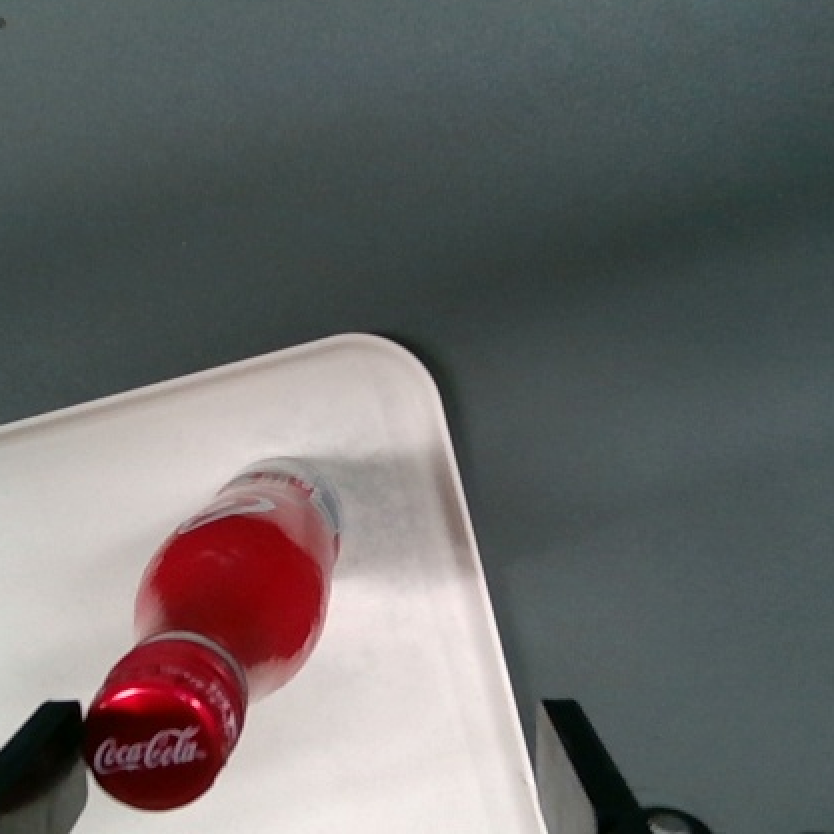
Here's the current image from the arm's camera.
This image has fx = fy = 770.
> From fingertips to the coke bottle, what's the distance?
3.7 centimeters
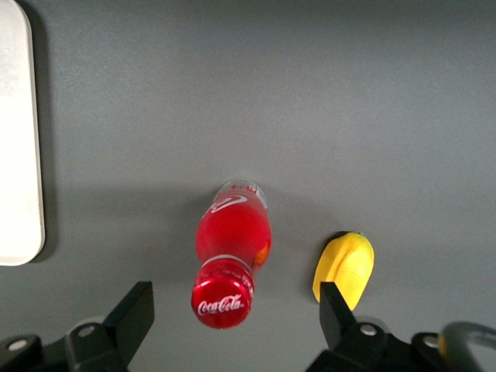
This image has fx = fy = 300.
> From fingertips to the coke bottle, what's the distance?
2.9 centimeters
